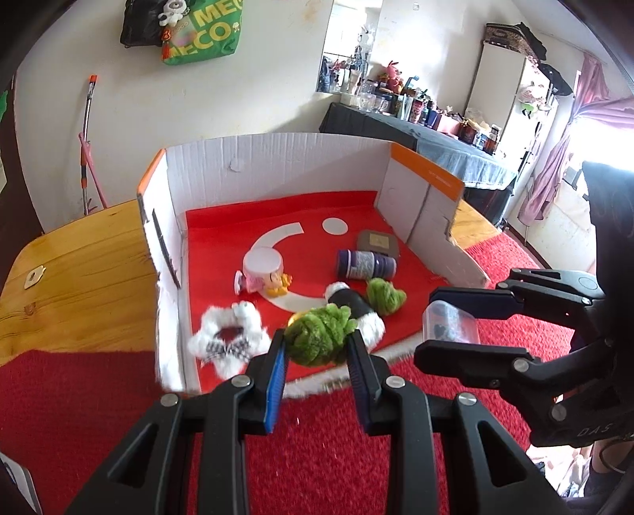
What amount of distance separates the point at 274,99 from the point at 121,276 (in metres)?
1.332

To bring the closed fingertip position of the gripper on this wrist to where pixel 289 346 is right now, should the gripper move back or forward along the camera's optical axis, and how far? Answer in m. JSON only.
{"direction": "back", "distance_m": 0.022}

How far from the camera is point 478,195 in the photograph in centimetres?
134.5

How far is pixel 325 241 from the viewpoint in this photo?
11.24 inches

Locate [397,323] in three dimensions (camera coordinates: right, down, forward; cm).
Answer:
(7.3, 4.6, 20.9)

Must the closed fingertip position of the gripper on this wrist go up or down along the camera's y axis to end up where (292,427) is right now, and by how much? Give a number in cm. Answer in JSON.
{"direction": "down", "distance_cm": 7.2}

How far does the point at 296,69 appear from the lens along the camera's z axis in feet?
3.295

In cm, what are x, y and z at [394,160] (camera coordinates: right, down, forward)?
(10.5, -15.3, 29.2)

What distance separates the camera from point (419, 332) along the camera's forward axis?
20.4 cm

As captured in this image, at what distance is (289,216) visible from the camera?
30.9 cm

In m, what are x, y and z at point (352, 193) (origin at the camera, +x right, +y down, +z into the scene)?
(0.050, -0.111, 0.326)

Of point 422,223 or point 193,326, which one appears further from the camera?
point 422,223

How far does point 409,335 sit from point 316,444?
121 mm

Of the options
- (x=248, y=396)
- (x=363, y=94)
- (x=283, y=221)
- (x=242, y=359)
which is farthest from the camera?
(x=363, y=94)

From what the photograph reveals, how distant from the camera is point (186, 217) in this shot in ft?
0.843

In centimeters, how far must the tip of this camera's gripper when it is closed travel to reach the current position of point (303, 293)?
9.7

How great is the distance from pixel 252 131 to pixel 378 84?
83.2cm

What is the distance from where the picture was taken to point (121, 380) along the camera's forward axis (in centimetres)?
13.5

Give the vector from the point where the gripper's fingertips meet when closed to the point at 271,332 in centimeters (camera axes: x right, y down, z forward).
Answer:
(-3.6, 1.3, 6.0)

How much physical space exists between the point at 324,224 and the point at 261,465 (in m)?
0.271

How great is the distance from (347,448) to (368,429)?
10.2cm

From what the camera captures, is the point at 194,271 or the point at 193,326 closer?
the point at 193,326

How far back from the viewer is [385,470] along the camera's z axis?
0.124 metres

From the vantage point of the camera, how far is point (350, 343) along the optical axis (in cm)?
10.5

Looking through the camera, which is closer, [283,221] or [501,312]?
[501,312]

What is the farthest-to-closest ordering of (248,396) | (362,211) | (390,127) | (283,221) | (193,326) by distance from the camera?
(390,127)
(362,211)
(283,221)
(193,326)
(248,396)

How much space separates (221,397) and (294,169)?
270 mm
